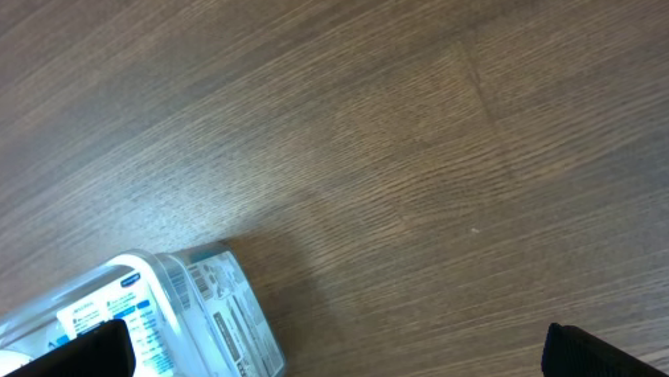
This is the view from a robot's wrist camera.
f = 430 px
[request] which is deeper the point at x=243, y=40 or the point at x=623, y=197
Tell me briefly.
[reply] The point at x=243, y=40 is the more distant one.
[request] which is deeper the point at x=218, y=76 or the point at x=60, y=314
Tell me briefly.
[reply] The point at x=218, y=76 is the more distant one.
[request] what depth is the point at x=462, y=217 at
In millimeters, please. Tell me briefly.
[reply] Roughly 274mm from the viewpoint.
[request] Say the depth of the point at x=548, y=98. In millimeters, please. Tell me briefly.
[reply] Somewhere near 255mm.
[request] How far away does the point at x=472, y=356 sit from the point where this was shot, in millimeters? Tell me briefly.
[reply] I'd estimate 278mm.
